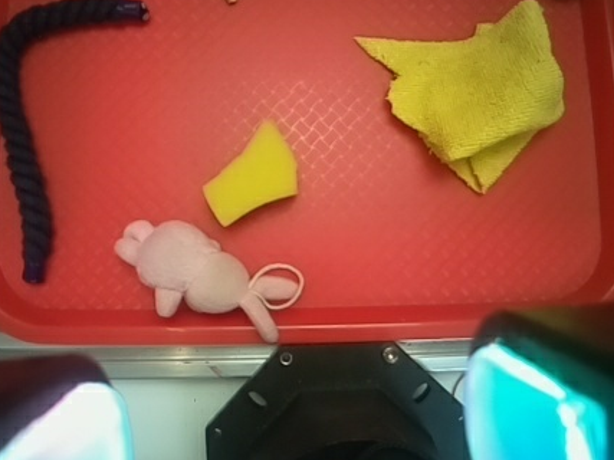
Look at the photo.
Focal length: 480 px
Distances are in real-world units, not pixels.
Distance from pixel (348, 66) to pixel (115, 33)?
Roughly 14.9 cm.

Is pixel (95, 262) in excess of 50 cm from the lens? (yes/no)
no

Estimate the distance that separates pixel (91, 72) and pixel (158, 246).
Roughly 12.2 cm in a straight line.

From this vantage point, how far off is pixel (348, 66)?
About 29.6 cm from the camera.

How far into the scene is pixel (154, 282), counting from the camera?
26.9 cm from the camera.

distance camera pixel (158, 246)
I'd say 26.7 cm.

